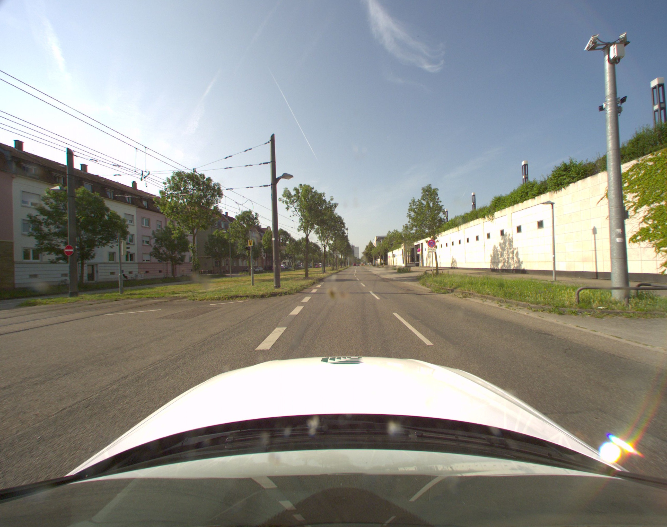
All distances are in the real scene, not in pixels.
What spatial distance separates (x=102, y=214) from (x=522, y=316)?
3561cm

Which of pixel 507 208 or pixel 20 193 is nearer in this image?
pixel 507 208

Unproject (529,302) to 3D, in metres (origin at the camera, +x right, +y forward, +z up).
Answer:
(6.06, 7.91, -1.28)

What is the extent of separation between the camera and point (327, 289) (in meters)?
15.7

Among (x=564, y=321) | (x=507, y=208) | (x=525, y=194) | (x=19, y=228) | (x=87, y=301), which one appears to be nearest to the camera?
(x=564, y=321)

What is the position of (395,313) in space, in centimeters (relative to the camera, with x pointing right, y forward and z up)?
(176, 772, -158)

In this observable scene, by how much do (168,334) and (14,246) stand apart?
3730cm

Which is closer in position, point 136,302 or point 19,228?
point 136,302

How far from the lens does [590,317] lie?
644 cm

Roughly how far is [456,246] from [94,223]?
1596 inches

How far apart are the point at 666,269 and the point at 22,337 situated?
22183mm

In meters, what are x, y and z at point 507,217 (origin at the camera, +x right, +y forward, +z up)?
(15.13, 22.29, 3.91)

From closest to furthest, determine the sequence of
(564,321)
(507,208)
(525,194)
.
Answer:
1. (564,321)
2. (525,194)
3. (507,208)

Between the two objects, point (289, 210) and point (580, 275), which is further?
point (289, 210)

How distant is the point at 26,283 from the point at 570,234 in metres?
50.6

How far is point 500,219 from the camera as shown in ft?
76.8

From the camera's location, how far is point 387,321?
6.68m

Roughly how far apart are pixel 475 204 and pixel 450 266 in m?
9.30

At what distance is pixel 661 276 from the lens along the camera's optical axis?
1110 cm

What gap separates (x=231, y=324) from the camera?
672 cm

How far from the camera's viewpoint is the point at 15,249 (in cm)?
2677

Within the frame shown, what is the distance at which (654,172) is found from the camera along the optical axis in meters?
11.2

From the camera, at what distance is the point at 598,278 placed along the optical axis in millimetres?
13966
